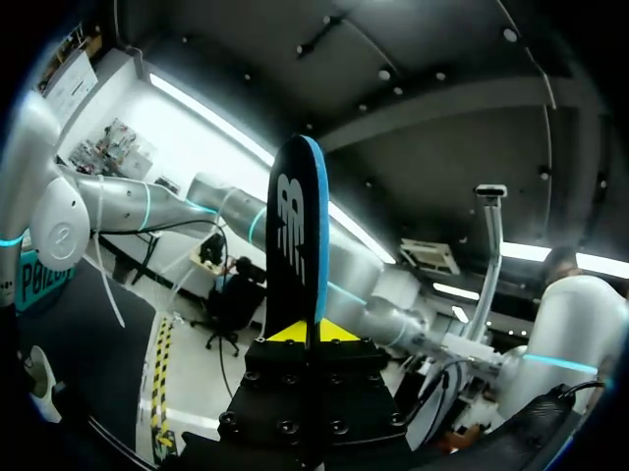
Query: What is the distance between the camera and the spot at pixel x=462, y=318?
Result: roughly 15.3 ft
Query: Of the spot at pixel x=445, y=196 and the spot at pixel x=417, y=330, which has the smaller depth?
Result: the spot at pixel x=417, y=330
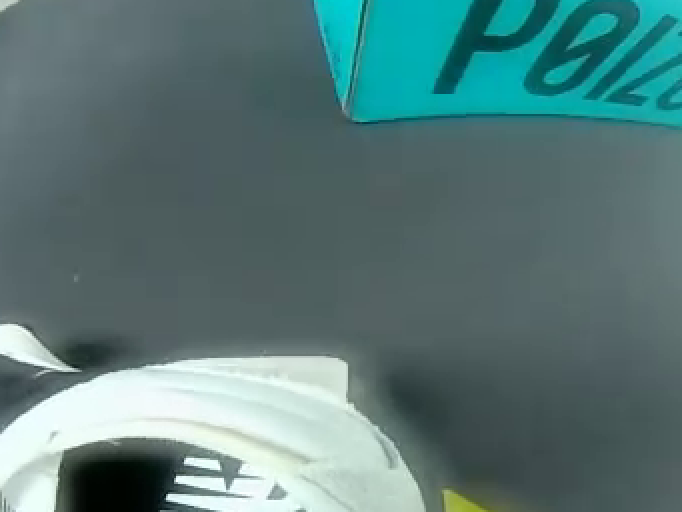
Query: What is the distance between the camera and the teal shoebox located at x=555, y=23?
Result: roughly 0.6 ft
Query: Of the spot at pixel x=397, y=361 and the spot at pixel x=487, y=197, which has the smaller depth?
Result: the spot at pixel x=397, y=361
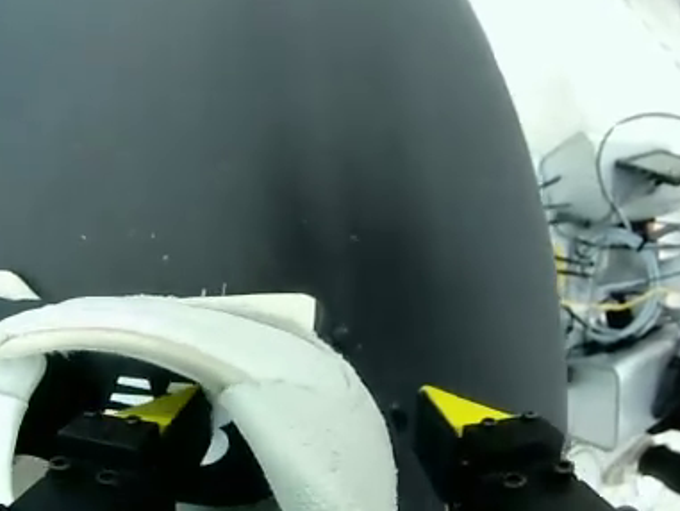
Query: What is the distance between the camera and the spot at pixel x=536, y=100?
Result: roughly 3.5 ft
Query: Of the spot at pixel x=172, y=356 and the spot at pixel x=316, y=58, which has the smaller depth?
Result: the spot at pixel x=172, y=356
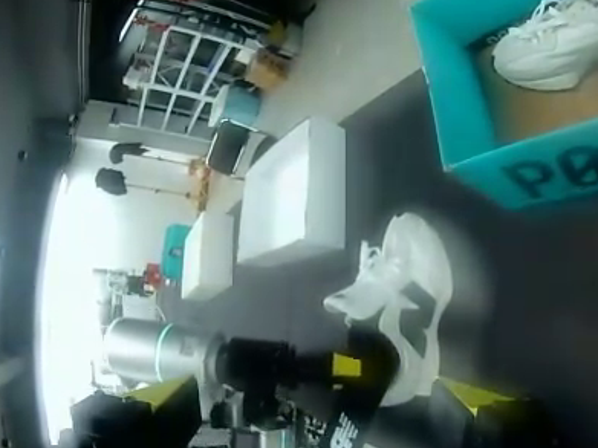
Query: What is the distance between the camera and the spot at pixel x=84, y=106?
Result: roughly 13.8 ft
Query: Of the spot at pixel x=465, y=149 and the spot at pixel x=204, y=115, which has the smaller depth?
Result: the spot at pixel x=465, y=149
